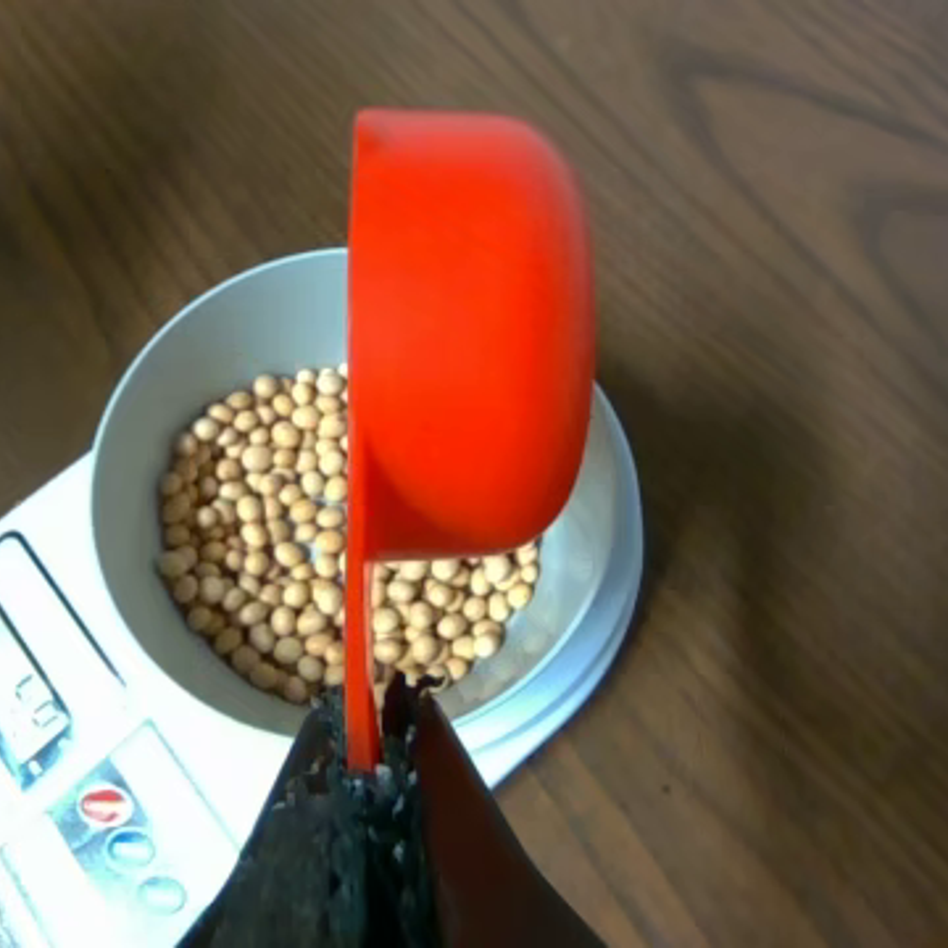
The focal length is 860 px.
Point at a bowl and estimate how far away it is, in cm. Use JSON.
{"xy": [262, 327], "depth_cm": 22.6}
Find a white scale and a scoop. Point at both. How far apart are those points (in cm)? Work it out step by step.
White scale: pixel (104, 780), depth: about 23.6 cm
Scoop: pixel (467, 235), depth: about 9.9 cm
Gap in the image plane: about 14.0 cm
Depth gap = 23.6 - 9.9 = 13.7 cm
Straight-line distance = sqrt(gap in the image plane^2 + depth gap^2) = sqrt(14.0^2 + 13.7^2) = 19.6 cm
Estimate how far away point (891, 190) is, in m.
0.308
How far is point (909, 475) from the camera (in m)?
0.270
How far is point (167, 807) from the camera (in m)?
0.231
